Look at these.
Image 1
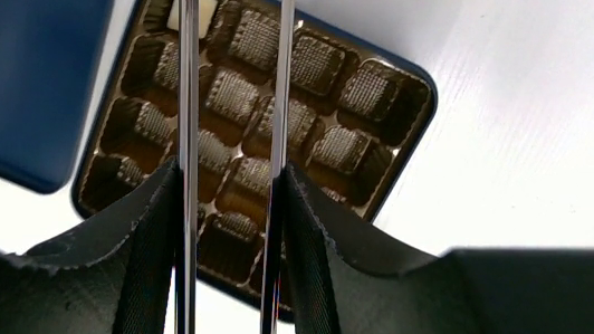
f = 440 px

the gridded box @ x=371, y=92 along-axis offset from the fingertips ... 11.7 centimetres
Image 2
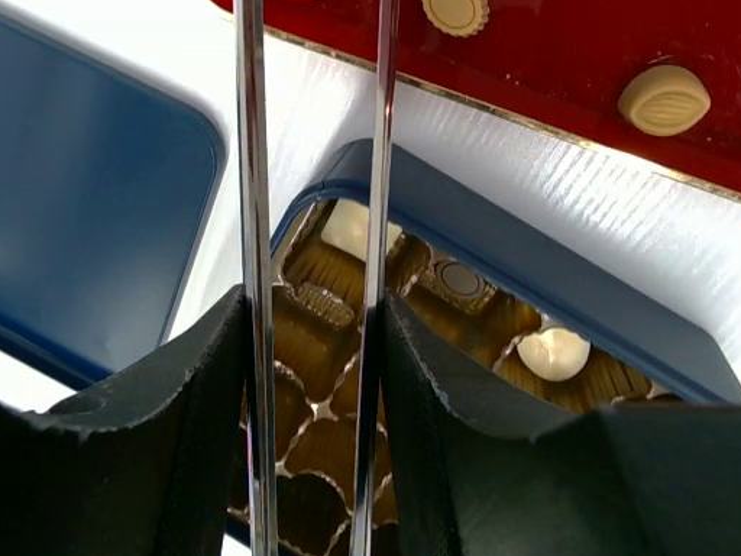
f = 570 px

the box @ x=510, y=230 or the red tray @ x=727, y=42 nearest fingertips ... the box
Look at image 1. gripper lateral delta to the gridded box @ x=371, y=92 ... 9.1 centimetres to the right
